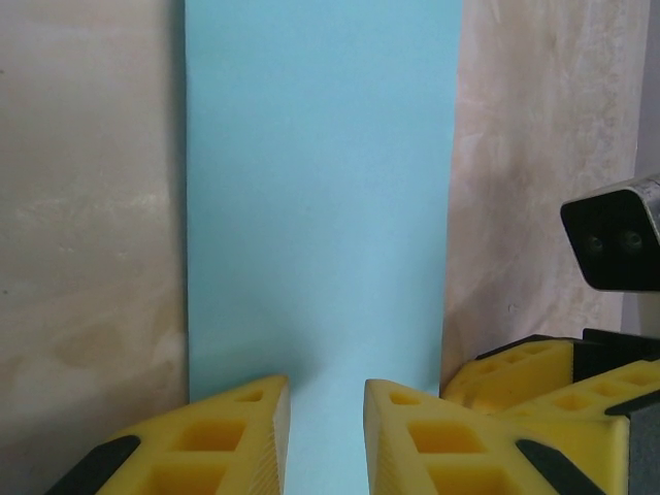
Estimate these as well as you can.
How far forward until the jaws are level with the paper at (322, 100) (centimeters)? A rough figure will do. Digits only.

4

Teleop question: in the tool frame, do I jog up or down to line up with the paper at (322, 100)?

up

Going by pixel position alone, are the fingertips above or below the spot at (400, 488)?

above

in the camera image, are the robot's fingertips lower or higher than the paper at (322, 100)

lower

